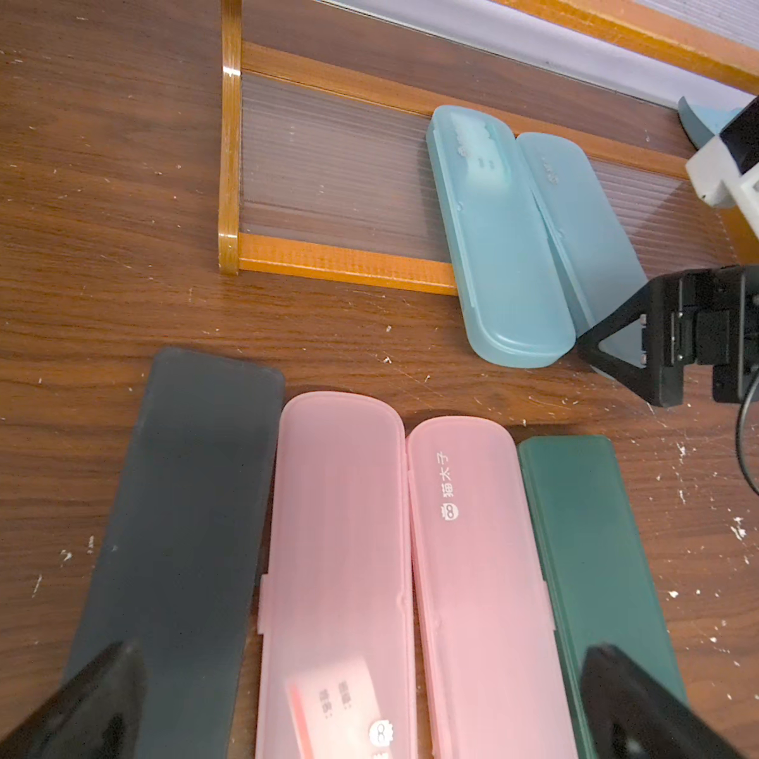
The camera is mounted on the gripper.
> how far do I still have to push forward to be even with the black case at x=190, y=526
9.2 centimetres
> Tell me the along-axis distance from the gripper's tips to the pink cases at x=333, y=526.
11.2 centimetres
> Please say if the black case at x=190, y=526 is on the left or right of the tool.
left
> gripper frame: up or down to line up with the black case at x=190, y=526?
down
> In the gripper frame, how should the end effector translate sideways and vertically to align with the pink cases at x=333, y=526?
left 2.3 centimetres; down 6.5 centimetres
